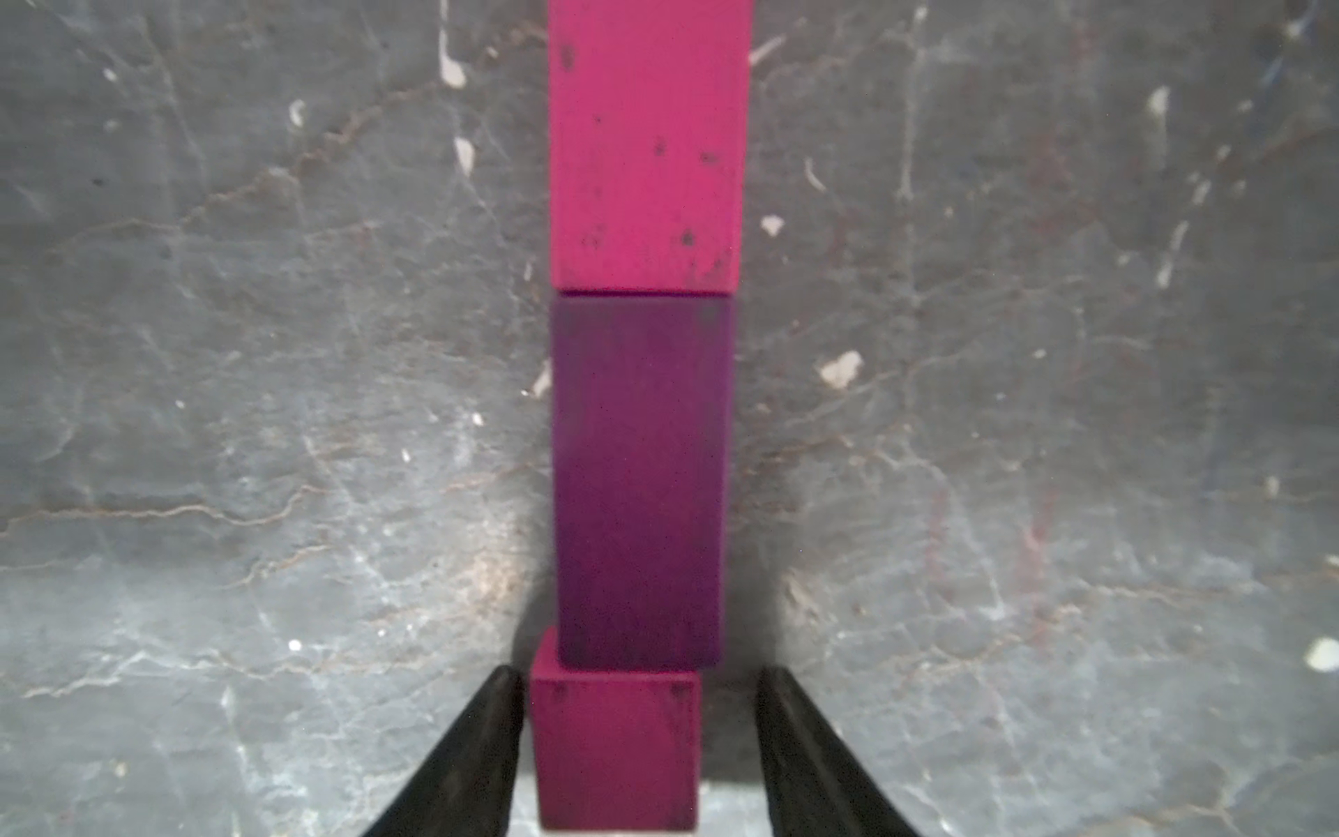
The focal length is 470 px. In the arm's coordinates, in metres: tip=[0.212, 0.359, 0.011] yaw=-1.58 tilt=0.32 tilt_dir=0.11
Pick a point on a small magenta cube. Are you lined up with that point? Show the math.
Small magenta cube: at (615, 755)
Spot straight below the gripper: (648, 686)
Gap right in the picture ≈ -0.005 m
Gap up in the picture ≈ -0.003 m
Picture right, in the arm's axes = (cos(yaw), sin(yaw)) = (cos(-1.58), sin(-1.58)) = (-0.009, -1.000)
Picture up, in the arm's axes = (-sin(yaw), cos(yaw)) = (1.000, -0.009)
Move = gap right * picture right + gap up * picture up = -0.005 * (-0.009, -1.000) + (-0.003) * (1.000, -0.009) = (-0.003, 0.005) m
Goal = tip + move = (0.212, 0.359) + (-0.003, 0.005) = (0.209, 0.364) m
Distance to move = sqrt((-0.003)^2 + 0.005^2) = 0.006 m
Lined up (within 0.02 m)? 0.006 < 0.02, so yes
